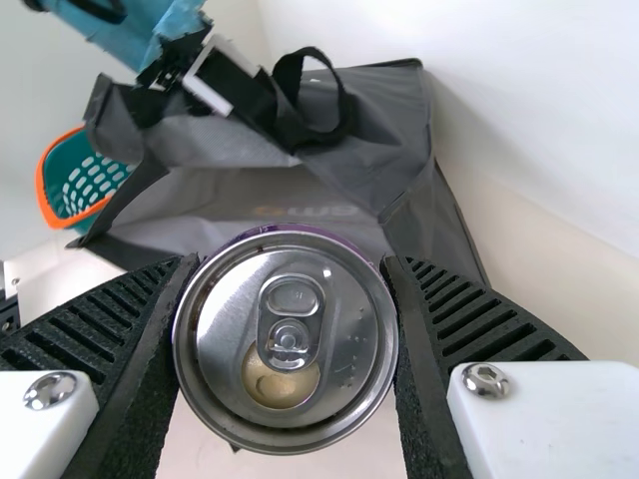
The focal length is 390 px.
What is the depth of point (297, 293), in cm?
9.4
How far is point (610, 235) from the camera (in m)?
0.417
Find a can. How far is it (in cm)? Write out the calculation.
Location: (285, 328)
Endpoints: (285, 225), (285, 454)
Size in pixels = 454 - 225 = 229 px
Real size ≈ 5.4 cm
Distance = focal length × real size / size in pixels = 390 × 5.4 / 229 = 9.2 cm
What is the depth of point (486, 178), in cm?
52.5
